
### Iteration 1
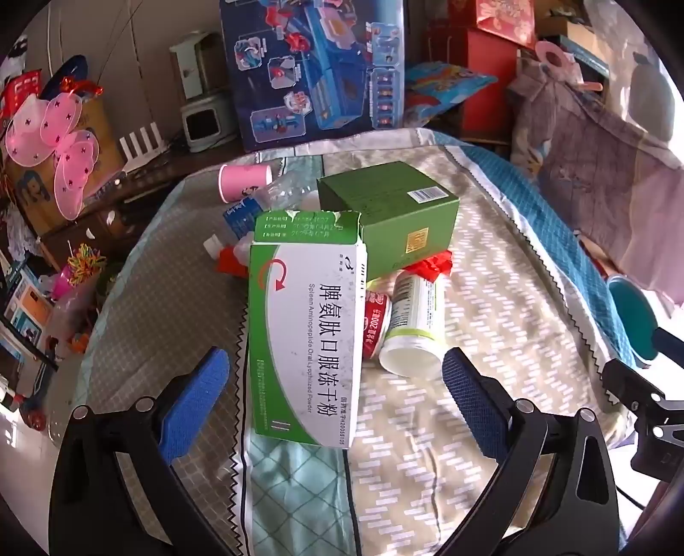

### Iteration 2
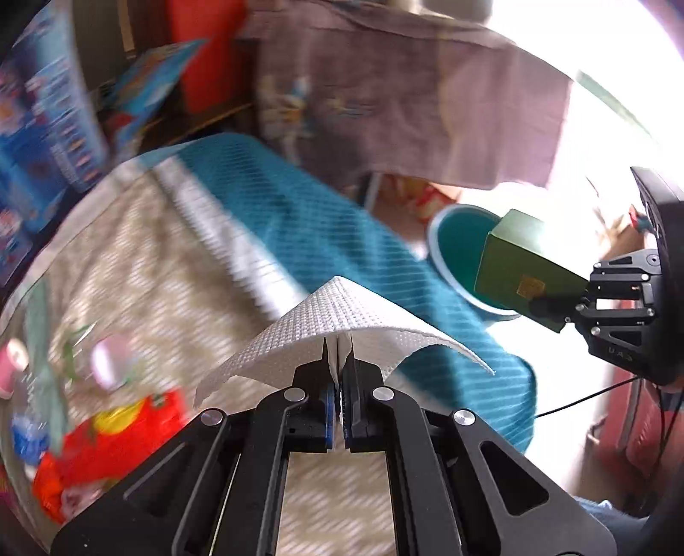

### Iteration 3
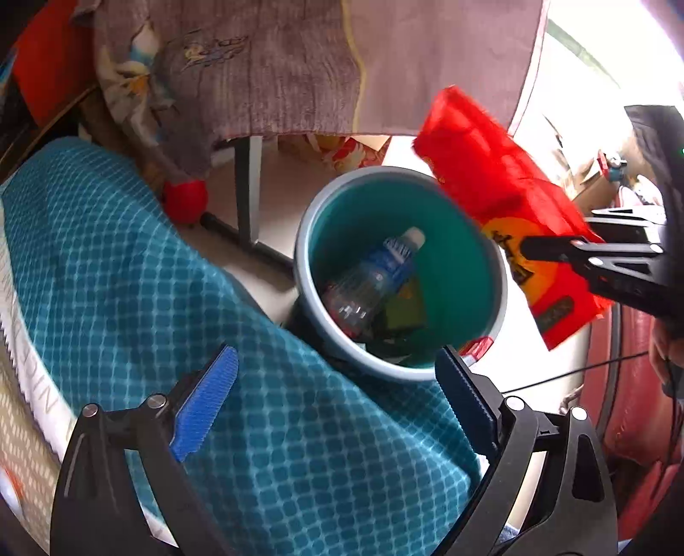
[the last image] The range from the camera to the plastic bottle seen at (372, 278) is 320 millimetres.
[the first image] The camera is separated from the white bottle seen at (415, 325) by 188 millimetres.
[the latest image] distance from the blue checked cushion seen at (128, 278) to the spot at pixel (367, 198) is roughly 262 millimetres
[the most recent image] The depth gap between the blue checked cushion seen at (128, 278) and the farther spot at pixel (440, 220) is 167 millimetres.
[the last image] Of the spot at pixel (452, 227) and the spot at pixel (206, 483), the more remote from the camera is the spot at pixel (452, 227).
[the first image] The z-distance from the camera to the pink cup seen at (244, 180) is 409 millimetres.
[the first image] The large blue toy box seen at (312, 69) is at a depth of 456 millimetres.
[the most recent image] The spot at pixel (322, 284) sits 349 millimetres from the camera.
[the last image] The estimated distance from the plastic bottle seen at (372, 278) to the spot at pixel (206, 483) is 274 millimetres.
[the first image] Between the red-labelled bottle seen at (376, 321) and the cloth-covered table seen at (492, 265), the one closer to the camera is the red-labelled bottle.
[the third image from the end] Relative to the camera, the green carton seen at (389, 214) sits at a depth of 187 millimetres.
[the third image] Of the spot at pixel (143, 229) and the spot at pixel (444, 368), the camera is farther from the spot at pixel (143, 229).
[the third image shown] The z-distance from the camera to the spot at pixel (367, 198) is 303 millimetres.
